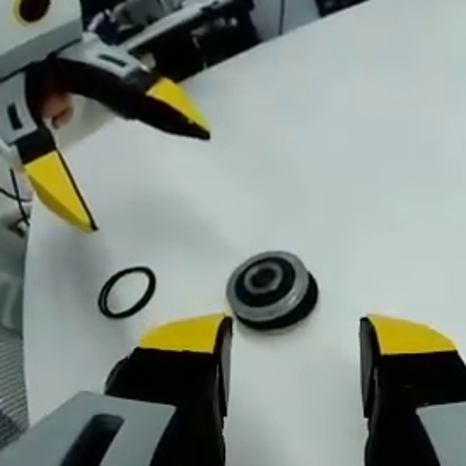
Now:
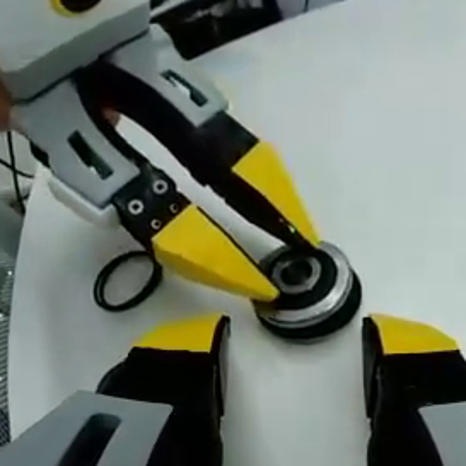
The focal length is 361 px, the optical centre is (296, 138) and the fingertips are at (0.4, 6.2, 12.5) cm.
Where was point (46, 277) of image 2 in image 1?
[53, 291]
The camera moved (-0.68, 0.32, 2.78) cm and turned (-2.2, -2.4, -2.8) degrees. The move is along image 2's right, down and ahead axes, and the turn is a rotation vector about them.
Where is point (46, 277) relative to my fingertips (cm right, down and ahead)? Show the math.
Match in image 1: (53, 291)
Lens distortion: too large to triangulate
Estimated depth ≈ 19.1 cm
Right of the camera ≈ -17.1 cm
Down from the camera ≈ 9.5 cm
Offset = (right, down, depth) − fingertips = (-17.1, 9.5, 19.1) − (0.4, 6.2, 12.5) = (-17.5, 3.3, 6.6) cm
Between the fingers? no
